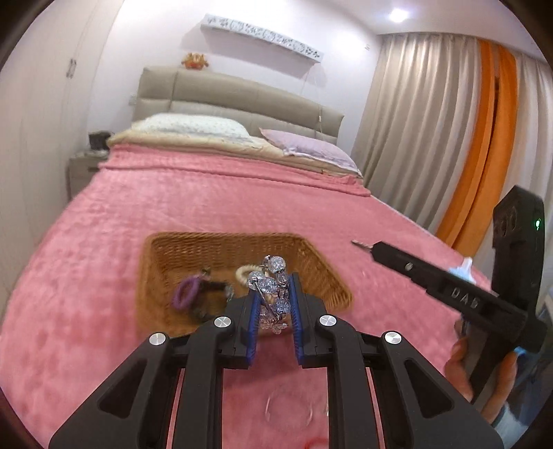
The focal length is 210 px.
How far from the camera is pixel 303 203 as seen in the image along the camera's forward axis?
0.811 m

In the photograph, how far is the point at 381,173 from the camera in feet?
6.592

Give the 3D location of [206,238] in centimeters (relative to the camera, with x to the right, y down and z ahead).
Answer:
(-11.2, 1.7, 33.0)

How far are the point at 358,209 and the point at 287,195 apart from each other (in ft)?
1.285

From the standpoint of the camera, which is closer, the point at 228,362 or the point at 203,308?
the point at 228,362

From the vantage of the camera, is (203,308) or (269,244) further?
(269,244)

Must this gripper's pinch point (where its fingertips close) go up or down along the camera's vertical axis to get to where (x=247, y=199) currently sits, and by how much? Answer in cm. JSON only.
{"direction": "up", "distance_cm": 13.0}

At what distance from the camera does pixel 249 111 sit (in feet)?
4.984

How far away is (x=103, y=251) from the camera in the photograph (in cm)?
28.9

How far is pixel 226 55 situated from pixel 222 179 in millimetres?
1393

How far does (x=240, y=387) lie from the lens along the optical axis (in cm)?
18.5

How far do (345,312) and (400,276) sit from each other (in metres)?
0.267

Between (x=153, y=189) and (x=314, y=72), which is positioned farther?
(x=314, y=72)

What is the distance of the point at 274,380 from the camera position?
0.670 ft

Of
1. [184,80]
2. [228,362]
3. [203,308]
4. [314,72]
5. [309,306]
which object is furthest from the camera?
[314,72]

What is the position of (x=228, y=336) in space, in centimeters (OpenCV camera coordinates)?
(-1.8, 4.0, 7.1)

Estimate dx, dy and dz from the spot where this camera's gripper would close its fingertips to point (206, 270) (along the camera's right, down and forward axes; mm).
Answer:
(-89, 19, 125)

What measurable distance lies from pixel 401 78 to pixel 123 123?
2.759 m

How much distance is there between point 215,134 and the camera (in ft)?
3.472

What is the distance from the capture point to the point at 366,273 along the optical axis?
0.469m

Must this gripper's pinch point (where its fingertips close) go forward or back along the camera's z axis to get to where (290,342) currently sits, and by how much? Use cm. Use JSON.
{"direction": "forward", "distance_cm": 13.0}

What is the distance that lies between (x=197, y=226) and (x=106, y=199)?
298 millimetres

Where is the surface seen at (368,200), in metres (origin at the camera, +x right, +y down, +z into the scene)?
(0.580, -0.174, 1.242)

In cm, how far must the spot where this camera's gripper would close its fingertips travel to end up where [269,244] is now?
25.3

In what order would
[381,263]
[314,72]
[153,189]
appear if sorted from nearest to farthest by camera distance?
[381,263], [153,189], [314,72]

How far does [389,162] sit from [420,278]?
2189 mm

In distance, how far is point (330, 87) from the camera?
1826 millimetres
